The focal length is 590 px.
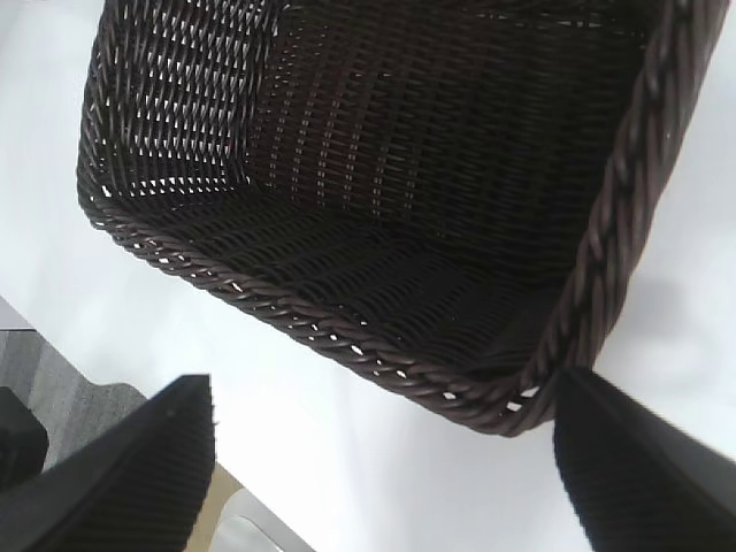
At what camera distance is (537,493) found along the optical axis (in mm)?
260

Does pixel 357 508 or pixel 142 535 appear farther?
pixel 357 508

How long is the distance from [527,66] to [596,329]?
16.5 cm

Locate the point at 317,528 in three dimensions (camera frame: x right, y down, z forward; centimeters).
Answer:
(-3.0, 14.8, 33.0)

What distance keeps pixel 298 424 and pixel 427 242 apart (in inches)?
5.31

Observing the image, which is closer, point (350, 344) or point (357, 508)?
point (350, 344)

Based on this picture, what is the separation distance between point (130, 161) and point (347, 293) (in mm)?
176

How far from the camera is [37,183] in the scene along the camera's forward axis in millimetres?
543

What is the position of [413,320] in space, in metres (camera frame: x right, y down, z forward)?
(0.016, 0.021, 0.221)

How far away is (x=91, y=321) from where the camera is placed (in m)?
0.47

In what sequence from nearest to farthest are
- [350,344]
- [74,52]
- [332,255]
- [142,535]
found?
1. [142,535]
2. [350,344]
3. [332,255]
4. [74,52]

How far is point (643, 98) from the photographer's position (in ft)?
0.51

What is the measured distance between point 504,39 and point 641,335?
0.504 ft

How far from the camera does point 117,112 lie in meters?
0.33

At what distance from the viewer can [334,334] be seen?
20.6 centimetres

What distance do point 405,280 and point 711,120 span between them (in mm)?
142

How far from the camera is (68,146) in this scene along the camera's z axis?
1.701ft

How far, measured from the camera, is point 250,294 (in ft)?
0.77

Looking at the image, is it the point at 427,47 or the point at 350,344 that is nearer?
the point at 350,344

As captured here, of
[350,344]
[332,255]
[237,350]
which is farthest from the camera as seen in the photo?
[237,350]

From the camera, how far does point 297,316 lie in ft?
0.72

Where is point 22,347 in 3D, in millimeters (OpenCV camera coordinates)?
(-1134, 275, 1933)

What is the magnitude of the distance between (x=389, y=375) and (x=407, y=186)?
14.2 centimetres
